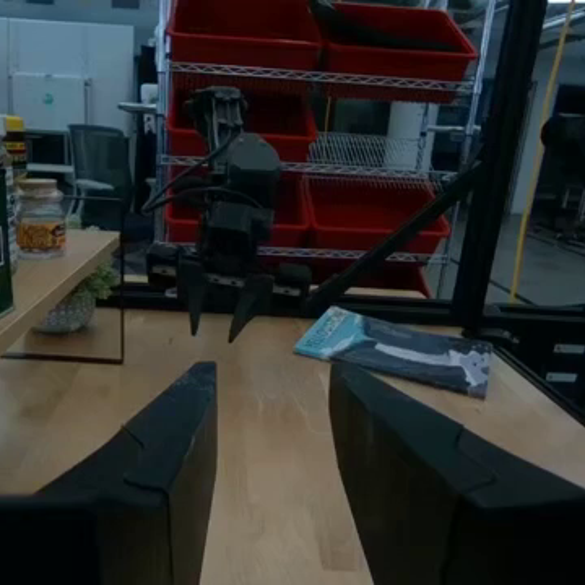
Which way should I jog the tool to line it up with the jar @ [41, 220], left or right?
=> left
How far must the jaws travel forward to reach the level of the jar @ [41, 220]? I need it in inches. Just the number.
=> 11.9
